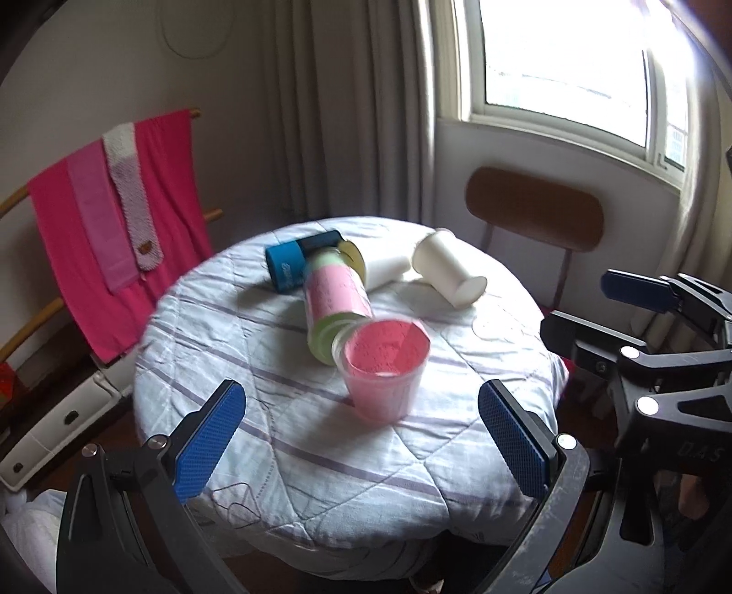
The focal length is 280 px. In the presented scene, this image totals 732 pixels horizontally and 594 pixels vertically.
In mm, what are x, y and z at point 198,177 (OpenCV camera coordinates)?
(-798, -613, 1132)

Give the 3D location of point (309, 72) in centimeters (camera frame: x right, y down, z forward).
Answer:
(-21.1, -95.9, 88.3)

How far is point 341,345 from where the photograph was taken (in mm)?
206

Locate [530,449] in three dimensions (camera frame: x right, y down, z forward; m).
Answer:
(0.052, 0.045, 0.065)

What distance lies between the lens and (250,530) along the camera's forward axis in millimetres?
147

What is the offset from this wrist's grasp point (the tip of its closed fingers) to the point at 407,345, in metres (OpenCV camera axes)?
(0.039, 0.002, 0.097)

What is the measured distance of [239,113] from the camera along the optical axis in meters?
1.140

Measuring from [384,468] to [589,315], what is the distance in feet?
2.978

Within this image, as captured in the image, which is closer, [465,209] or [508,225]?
[508,225]

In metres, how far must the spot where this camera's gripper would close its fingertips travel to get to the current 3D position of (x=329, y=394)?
0.128

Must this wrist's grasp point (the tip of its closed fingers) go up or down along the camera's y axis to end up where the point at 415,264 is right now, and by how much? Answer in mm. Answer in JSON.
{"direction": "up", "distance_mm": 83}

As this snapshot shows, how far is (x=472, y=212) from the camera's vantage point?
31.78 inches

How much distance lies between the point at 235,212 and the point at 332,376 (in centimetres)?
137.3

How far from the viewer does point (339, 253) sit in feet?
1.117

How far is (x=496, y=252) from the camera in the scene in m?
0.876

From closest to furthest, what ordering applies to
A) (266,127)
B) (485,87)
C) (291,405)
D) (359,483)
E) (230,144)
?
(359,483), (291,405), (485,87), (230,144), (266,127)

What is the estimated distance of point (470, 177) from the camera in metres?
0.767

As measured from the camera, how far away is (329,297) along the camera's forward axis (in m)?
0.260

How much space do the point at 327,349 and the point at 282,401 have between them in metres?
0.064

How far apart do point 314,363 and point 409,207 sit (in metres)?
0.818

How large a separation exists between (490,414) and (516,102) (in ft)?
3.624

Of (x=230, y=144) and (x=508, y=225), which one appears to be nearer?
(x=508, y=225)

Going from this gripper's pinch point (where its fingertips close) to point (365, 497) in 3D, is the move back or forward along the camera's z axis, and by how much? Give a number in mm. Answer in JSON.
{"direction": "forward", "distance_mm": 35}

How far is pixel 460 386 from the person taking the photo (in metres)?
0.237

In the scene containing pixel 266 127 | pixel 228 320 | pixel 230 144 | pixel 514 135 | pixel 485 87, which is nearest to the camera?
pixel 228 320

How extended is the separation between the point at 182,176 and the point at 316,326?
3.387 ft

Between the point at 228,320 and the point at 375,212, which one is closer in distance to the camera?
the point at 228,320
